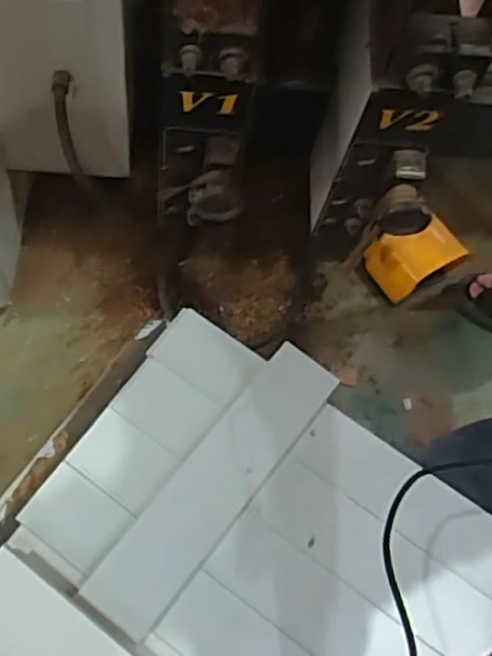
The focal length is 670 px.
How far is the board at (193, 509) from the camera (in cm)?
75.2
